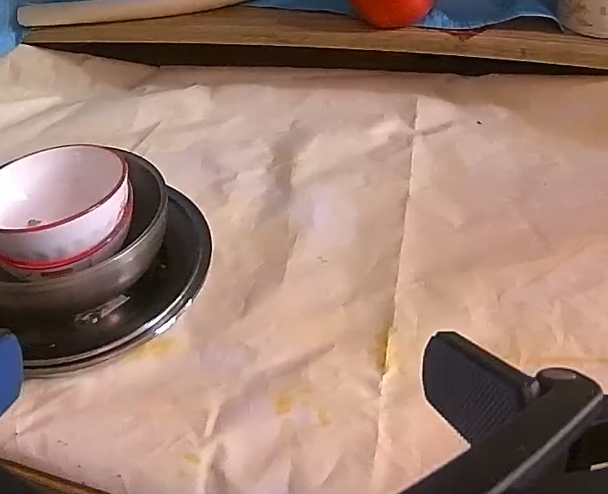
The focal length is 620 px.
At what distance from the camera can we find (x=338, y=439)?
0.27 m

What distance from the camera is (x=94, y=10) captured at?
0.53 metres

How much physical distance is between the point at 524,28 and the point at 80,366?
42.8 centimetres

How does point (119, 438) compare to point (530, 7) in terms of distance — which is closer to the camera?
point (119, 438)

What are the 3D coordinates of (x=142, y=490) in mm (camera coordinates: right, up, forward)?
(-65, -105, 252)

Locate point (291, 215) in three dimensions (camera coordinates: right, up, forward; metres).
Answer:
(-0.008, 0.021, 0.416)

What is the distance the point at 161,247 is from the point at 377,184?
0.17 m

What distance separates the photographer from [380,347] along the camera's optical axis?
328 mm

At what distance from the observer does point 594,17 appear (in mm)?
463

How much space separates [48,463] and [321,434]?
0.12m

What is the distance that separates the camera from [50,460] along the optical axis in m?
0.26

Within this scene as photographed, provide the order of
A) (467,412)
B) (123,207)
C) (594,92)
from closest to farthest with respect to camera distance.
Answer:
1. (467,412)
2. (123,207)
3. (594,92)

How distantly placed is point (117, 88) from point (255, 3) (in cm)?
15.4

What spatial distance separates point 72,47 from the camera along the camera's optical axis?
55.9cm

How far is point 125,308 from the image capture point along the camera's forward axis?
0.31 meters

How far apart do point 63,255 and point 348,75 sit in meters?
0.34

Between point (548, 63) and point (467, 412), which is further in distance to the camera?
point (548, 63)

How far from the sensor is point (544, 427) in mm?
77

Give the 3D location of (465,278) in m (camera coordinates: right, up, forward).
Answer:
(0.095, -0.020, 0.366)

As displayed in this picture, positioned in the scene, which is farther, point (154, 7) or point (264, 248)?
point (154, 7)

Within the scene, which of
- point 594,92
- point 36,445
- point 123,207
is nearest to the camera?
point 36,445

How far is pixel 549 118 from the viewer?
494 mm

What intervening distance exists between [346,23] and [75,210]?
29.5cm
